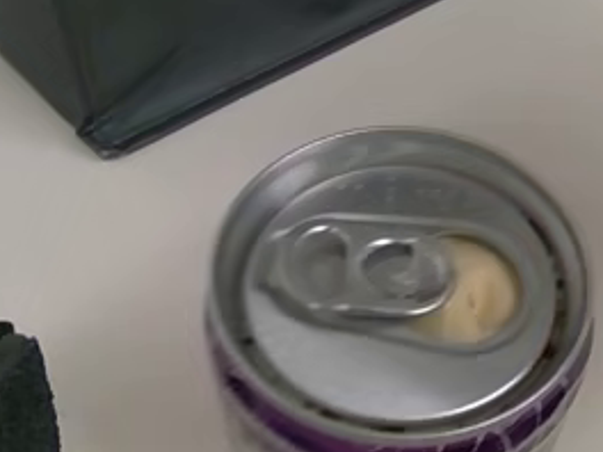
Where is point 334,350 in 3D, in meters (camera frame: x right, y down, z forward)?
(0.005, 0.017, 0.123)

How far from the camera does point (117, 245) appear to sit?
321 mm

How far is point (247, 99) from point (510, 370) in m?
0.26

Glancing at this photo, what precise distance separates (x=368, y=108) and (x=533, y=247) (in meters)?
0.23

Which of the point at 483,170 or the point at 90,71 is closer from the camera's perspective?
the point at 483,170

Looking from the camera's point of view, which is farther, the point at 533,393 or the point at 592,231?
the point at 592,231

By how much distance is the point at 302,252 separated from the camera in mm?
131

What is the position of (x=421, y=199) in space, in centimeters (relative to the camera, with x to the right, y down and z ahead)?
(1.9, -0.4, 13.6)

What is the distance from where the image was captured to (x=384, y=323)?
125mm

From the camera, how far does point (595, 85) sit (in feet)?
1.18

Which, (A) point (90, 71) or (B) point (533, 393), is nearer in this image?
(B) point (533, 393)

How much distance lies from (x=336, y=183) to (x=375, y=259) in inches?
0.57

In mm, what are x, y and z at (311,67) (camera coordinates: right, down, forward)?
(6, -65, 373)

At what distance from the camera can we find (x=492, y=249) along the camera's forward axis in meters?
0.13

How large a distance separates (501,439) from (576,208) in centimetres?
21.8

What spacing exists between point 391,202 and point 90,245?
20.4 cm

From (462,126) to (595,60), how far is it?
73 mm

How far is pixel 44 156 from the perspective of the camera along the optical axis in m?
0.35

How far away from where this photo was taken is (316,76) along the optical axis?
1.214ft

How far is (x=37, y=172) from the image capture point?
343 millimetres

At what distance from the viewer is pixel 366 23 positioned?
382mm
